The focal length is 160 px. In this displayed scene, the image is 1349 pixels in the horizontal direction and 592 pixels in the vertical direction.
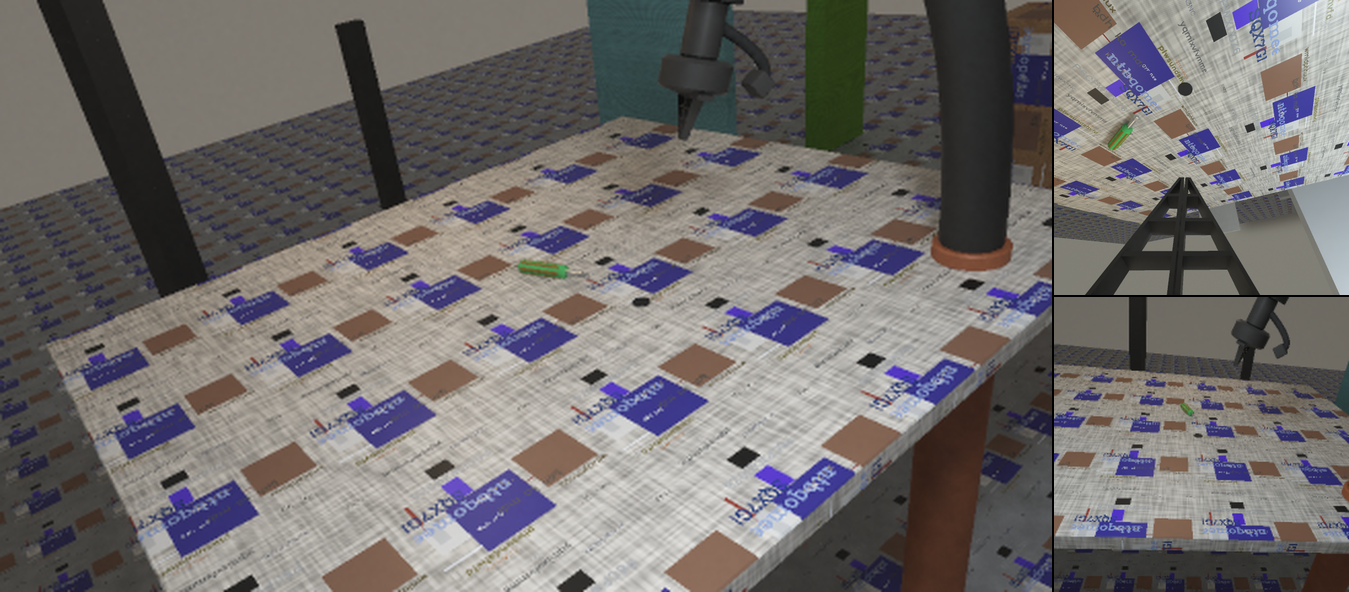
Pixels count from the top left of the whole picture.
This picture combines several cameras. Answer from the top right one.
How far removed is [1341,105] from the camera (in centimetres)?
33.4

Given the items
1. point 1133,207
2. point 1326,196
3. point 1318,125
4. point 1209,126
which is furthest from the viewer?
point 1326,196

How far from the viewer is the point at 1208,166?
478mm

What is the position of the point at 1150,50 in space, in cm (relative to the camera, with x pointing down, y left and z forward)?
(-13.1, 6.9, 22.1)

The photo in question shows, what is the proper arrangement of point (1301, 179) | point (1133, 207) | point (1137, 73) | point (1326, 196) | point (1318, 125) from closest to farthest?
point (1137, 73) → point (1318, 125) → point (1301, 179) → point (1133, 207) → point (1326, 196)

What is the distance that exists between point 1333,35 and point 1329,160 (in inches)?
16.55

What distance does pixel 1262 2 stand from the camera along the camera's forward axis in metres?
0.192

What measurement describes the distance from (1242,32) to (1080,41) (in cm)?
20.8

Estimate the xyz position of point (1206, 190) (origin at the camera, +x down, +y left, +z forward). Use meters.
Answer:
(0.164, -0.021, 0.620)

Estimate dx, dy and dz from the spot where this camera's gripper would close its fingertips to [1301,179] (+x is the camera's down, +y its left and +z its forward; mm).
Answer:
(105, -393, 534)

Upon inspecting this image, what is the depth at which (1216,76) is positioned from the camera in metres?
0.259

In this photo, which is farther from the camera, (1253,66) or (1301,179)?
(1301,179)

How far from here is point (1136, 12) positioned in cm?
18.8

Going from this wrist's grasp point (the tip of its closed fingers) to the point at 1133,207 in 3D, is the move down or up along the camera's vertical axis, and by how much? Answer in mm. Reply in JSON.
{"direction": "down", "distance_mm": 234}

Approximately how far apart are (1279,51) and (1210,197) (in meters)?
0.575

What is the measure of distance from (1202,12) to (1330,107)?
1.027 feet

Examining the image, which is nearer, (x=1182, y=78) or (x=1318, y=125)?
(x=1182, y=78)

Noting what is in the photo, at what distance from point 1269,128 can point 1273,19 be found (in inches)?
8.40

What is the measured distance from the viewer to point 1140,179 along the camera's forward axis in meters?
0.502

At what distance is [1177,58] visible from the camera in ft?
0.761

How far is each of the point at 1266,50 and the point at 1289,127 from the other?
19.9cm

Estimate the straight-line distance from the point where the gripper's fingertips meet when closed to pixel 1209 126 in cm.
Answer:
26.5

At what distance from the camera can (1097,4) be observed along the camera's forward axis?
0.588ft

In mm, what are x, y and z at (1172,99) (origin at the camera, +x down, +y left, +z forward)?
(-84, 51, 285)

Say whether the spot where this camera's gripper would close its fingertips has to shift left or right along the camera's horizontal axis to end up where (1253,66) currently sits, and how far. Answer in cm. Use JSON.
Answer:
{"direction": "right", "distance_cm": 8.9}

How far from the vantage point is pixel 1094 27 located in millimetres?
195
